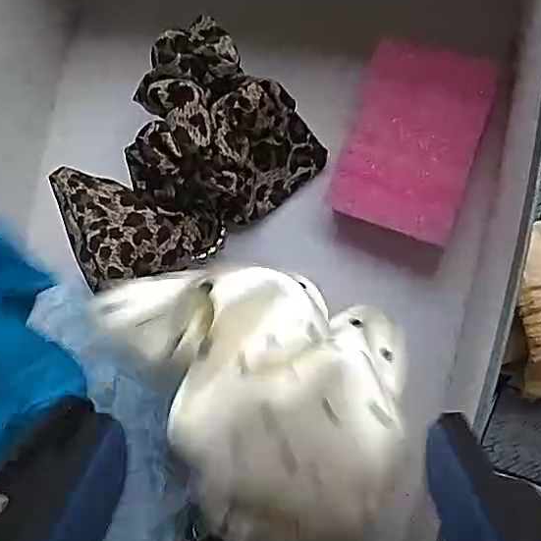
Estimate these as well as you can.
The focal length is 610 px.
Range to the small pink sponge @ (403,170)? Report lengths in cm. about 21 cm
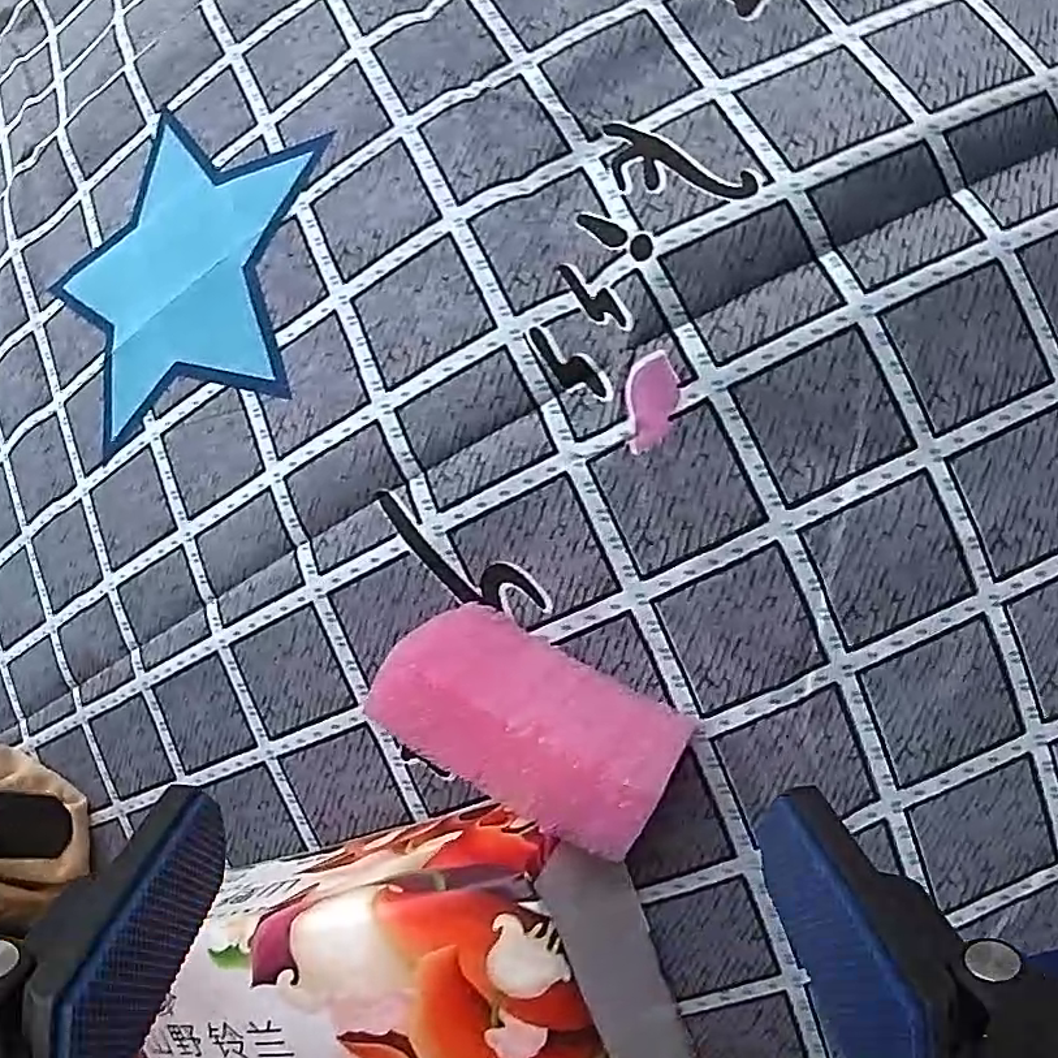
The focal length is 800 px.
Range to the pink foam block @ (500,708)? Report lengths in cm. about 18 cm
